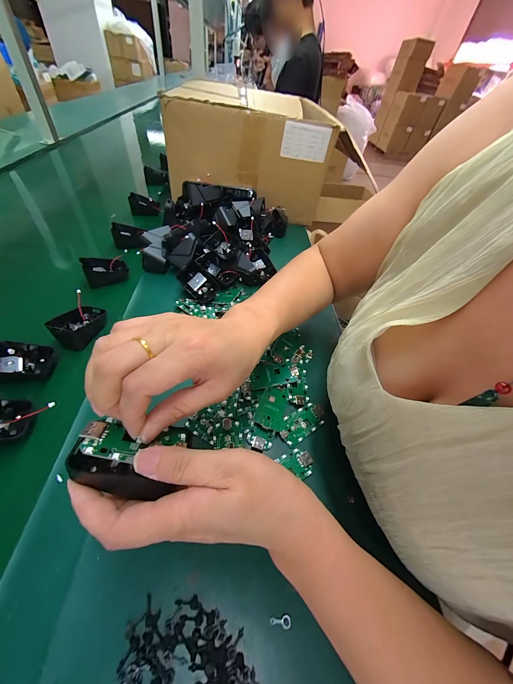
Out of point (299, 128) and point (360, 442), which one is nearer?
point (360, 442)

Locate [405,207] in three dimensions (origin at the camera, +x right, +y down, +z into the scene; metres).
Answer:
(0.125, -0.113, 0.212)

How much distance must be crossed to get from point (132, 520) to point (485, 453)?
0.180 metres

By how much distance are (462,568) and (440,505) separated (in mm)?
37

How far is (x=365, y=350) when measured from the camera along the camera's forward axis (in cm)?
18.3

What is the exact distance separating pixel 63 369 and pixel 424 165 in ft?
1.419

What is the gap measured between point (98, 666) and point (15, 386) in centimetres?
26.3

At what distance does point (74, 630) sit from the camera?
0.178m

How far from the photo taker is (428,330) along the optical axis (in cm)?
16.9

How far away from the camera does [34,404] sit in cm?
28.5

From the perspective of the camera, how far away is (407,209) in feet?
0.693

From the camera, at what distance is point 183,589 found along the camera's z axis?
0.199 metres

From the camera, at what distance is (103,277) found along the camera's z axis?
0.418 metres

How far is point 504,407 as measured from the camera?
11.8cm

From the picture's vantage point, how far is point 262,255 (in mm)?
484

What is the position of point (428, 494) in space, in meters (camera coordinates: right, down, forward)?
(0.100, 0.088, 0.146)

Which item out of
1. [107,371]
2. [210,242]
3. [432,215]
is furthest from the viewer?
[210,242]

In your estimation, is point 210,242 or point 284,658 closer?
point 284,658

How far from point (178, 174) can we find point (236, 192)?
0.136m

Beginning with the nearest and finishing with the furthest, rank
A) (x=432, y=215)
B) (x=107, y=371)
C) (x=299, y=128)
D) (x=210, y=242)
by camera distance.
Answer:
(x=107, y=371)
(x=432, y=215)
(x=210, y=242)
(x=299, y=128)

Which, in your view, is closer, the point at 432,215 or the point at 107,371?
the point at 107,371

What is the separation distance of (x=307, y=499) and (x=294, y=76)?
1728mm

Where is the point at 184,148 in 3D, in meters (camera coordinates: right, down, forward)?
(-0.150, -0.405, 0.528)
